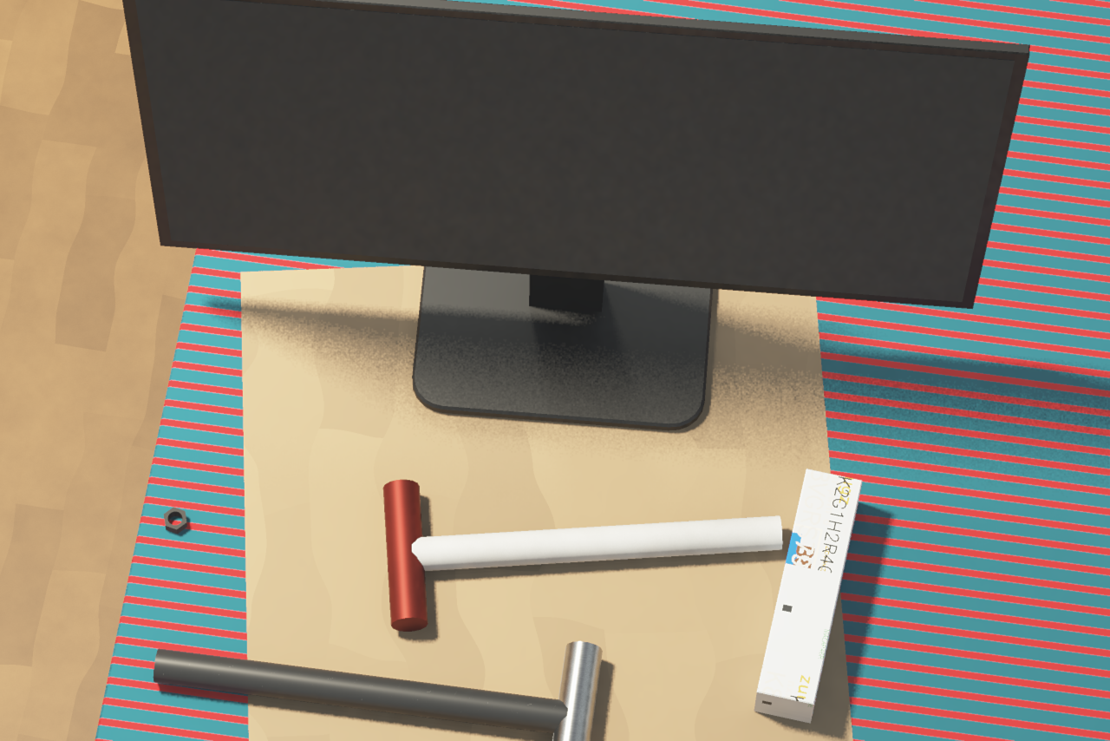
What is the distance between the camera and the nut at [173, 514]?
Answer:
10.2 feet
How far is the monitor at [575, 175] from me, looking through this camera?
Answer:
9.8 feet
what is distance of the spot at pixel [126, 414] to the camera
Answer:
13.8 feet
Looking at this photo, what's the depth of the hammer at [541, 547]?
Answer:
10.1 feet
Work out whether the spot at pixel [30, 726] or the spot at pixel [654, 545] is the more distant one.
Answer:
the spot at pixel [30, 726]
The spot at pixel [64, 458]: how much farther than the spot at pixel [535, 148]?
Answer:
4.0 feet
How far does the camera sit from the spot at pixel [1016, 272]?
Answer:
10.6 feet
